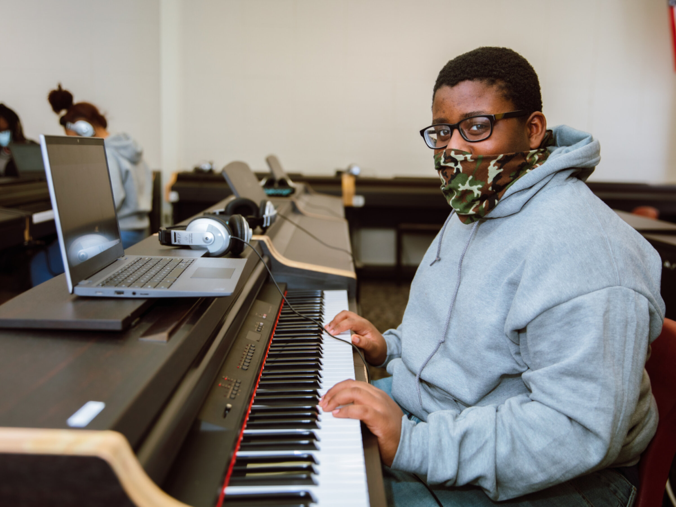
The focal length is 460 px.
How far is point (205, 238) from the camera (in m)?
1.221
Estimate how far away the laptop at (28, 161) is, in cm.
224.2
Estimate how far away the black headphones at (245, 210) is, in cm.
170.1
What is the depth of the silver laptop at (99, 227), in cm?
84.8
